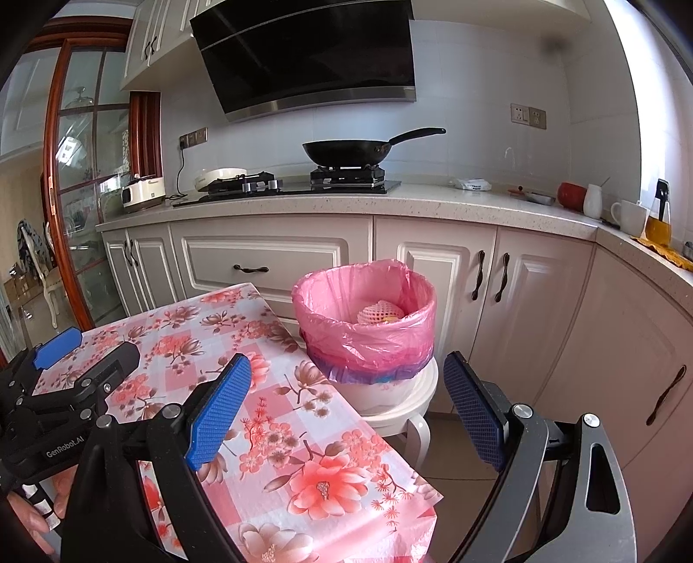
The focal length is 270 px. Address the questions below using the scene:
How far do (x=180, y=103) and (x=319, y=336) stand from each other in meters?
1.768

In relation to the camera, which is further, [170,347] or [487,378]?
[487,378]

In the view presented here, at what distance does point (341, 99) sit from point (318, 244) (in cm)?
69.5

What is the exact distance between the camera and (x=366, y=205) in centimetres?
56.9

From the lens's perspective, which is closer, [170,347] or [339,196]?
[170,347]

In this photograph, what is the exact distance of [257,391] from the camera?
329 mm

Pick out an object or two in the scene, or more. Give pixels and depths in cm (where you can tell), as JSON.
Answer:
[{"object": "white stool", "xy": [402, 398], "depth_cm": 45.7}, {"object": "bin", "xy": [366, 329], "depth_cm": 34.5}, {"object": "bottle", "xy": [658, 220]}]

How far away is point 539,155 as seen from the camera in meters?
0.828

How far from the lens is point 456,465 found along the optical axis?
0.702 meters

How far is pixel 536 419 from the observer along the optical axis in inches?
2.54

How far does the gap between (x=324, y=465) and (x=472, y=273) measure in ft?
1.744

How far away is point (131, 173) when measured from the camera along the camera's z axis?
1.229 meters

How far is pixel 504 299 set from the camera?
0.596 meters

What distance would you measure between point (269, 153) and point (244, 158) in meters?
0.159

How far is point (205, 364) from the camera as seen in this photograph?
1.223ft

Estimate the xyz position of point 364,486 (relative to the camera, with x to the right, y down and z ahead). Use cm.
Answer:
(1.5, 19.8, 21.0)

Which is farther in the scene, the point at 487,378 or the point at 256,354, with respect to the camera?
the point at 487,378

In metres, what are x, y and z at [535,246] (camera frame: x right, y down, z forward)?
(0.443, -0.094, 0.514)
